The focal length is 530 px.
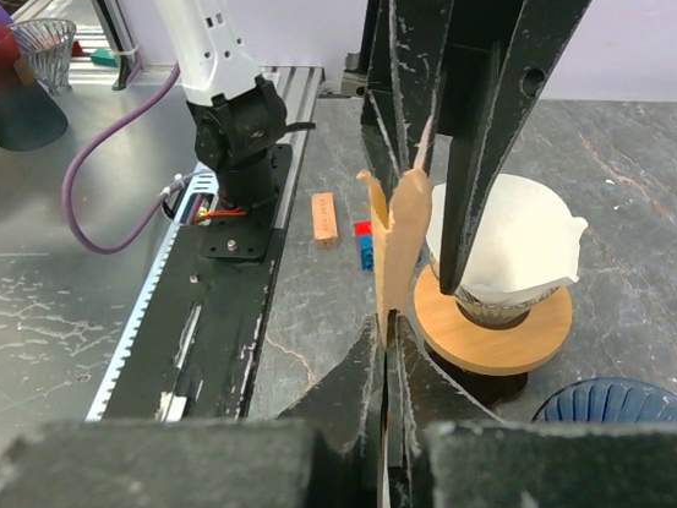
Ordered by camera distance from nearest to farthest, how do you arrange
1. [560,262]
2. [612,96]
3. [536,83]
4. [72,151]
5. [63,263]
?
[536,83] < [560,262] < [63,263] < [72,151] < [612,96]

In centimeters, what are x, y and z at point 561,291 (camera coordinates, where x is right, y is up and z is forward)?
(17.2, -2.9, 39.2)

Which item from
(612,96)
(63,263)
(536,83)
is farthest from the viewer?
(612,96)

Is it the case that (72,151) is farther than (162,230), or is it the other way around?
(72,151)

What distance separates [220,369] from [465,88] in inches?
14.58

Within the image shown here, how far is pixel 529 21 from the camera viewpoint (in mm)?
160

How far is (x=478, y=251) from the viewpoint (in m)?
0.339

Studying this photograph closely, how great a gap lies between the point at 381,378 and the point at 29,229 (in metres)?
0.637

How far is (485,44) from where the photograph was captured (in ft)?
0.580

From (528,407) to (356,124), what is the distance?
45.0 centimetres

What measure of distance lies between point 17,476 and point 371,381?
0.068 metres

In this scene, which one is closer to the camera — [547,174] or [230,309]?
[230,309]

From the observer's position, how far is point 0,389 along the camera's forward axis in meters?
0.488

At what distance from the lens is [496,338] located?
1.214 ft

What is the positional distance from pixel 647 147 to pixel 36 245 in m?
0.743

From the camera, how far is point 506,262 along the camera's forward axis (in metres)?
0.323

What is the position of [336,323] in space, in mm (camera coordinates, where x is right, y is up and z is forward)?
(-1, -67, 509)

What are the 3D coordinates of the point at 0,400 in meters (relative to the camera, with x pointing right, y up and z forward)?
(-0.288, -0.127, 0.481)

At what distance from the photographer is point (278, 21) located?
801 mm

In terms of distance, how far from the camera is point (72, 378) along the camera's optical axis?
49.0 centimetres

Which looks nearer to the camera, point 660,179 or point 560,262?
point 560,262

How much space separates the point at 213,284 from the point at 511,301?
12.92 inches

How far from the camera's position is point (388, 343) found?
120 mm
